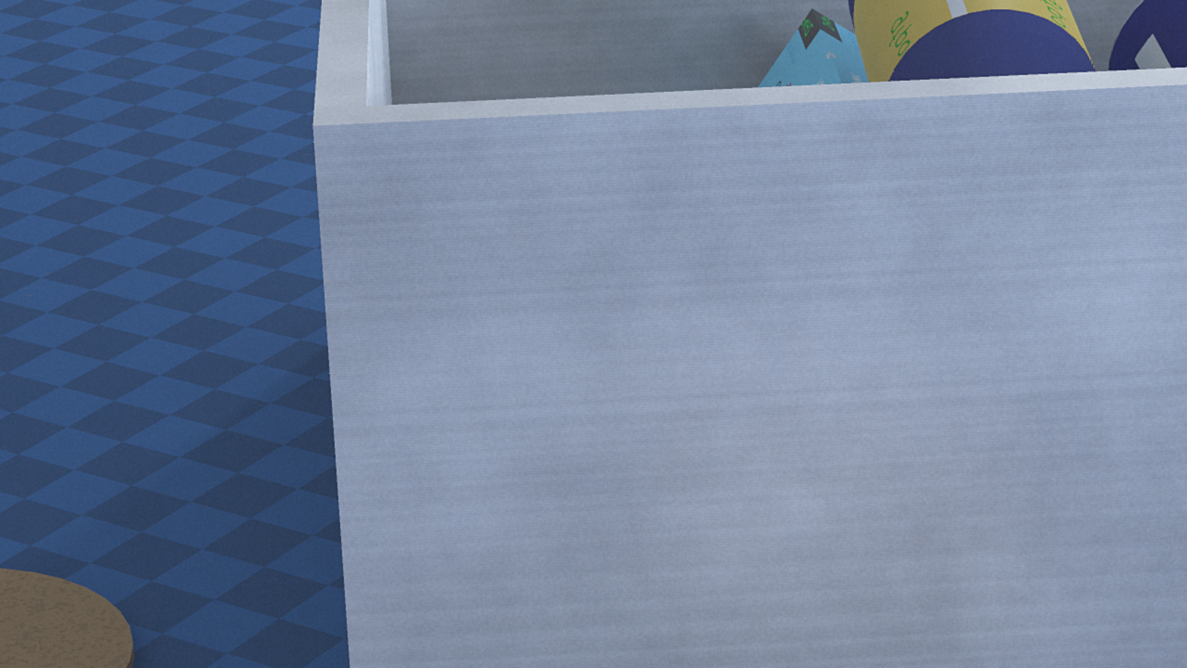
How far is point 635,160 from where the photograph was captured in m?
0.699

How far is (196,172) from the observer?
3.810ft

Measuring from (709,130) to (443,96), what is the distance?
0.307m

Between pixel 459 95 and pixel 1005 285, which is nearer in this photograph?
pixel 1005 285

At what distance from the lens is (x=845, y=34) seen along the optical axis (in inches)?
38.03

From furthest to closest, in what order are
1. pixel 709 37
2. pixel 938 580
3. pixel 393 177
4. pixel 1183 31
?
1. pixel 709 37
2. pixel 1183 31
3. pixel 938 580
4. pixel 393 177

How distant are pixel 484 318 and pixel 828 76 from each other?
23.8 cm

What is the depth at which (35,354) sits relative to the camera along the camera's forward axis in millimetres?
1013

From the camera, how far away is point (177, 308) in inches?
41.12

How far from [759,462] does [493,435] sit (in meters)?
0.060

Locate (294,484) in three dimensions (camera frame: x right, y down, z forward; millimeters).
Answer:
(-85, 43, 921)

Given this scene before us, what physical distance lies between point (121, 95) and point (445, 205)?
56.6cm

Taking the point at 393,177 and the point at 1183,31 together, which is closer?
the point at 393,177

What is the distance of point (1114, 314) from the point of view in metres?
0.720

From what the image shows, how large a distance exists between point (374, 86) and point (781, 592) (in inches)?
6.23

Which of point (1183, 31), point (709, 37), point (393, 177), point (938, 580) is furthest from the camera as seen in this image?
point (709, 37)

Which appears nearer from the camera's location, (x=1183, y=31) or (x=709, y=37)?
(x=1183, y=31)

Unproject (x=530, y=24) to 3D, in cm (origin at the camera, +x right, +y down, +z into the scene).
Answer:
(-1.9, -9.5, 98.8)

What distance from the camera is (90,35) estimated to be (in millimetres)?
1313

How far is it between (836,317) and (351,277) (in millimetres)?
108

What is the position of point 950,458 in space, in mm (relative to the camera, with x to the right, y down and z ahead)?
(81, 28, 732)

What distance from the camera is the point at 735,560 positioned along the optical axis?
0.739 meters

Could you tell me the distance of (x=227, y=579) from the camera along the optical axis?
2.850 feet
